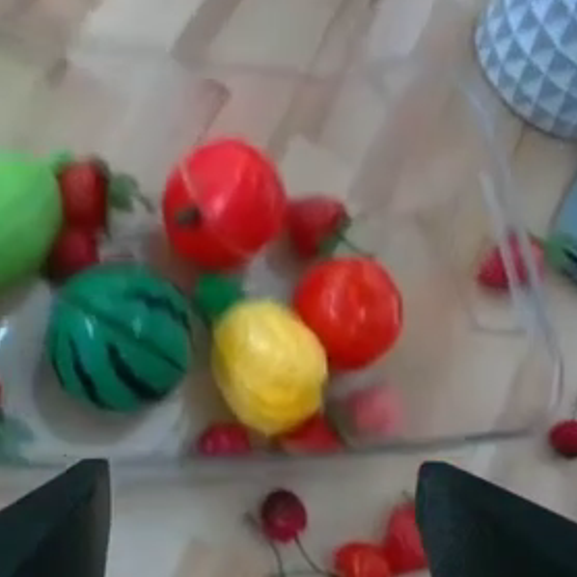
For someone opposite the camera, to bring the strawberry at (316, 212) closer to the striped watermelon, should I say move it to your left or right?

right

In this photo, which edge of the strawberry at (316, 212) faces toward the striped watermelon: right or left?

left

